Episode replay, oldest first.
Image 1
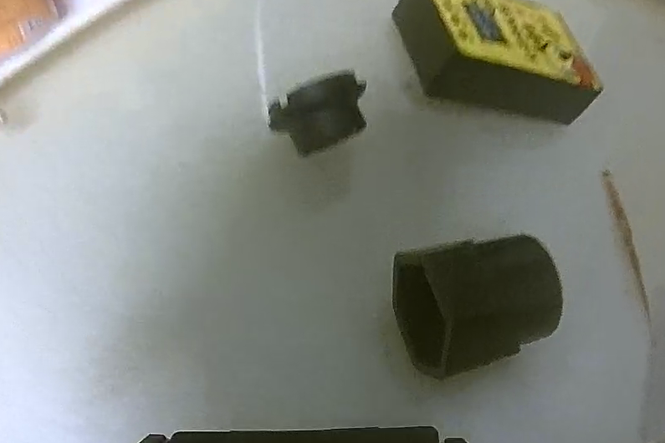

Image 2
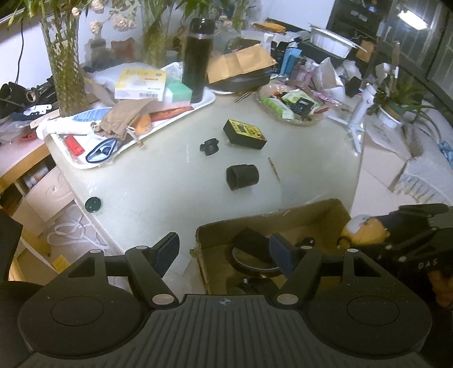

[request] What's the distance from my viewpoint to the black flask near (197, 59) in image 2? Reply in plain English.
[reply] Seen from the camera, the black flask near (197, 59) in image 2 lies at a depth of 45.3 centimetres.
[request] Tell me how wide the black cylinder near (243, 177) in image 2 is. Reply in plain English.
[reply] The width of the black cylinder near (243, 177) in image 2 is 4.0 centimetres.
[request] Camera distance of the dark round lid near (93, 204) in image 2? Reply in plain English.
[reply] Measured from the camera, the dark round lid near (93, 204) in image 2 is 30.2 centimetres away.
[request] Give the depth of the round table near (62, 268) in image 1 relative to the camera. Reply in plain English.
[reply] The range from the camera to the round table near (62, 268) in image 1 is 22.7 centimetres.
